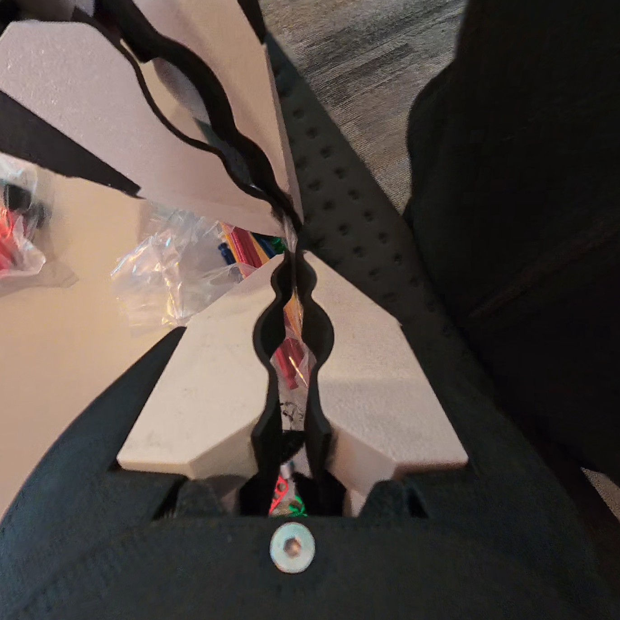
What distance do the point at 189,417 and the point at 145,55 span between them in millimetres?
108

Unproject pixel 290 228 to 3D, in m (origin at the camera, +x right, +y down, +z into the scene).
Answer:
(-0.008, -0.032, 0.141)

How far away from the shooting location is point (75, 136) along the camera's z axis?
3.47 inches

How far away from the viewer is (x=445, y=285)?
270mm

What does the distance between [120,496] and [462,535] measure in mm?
52

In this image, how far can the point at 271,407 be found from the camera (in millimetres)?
74

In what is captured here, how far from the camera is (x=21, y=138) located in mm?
82

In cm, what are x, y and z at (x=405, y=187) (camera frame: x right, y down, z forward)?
(36.7, -48.0, 140.6)

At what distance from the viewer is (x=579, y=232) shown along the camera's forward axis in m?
0.150

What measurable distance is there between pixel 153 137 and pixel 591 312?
196 millimetres

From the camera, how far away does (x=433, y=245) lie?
26.5 cm

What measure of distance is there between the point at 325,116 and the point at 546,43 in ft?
0.659

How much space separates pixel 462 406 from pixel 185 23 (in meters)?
0.115

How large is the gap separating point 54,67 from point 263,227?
74 millimetres

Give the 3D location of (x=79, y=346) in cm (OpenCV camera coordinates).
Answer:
(-17.5, 2.7, 27.0)

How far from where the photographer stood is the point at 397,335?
0.306ft

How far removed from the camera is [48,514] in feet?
0.184

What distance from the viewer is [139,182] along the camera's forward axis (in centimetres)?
10.1
